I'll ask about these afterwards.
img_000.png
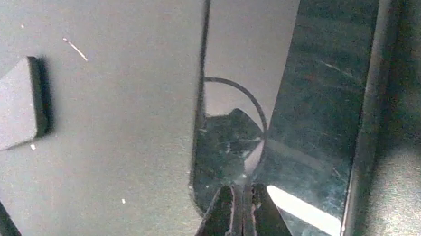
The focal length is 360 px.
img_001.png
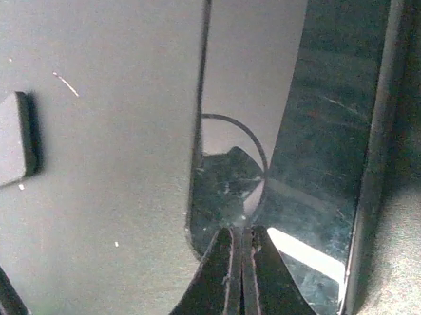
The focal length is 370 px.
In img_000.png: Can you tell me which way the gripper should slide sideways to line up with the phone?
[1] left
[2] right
[2] right
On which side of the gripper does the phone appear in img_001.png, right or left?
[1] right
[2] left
[1] right
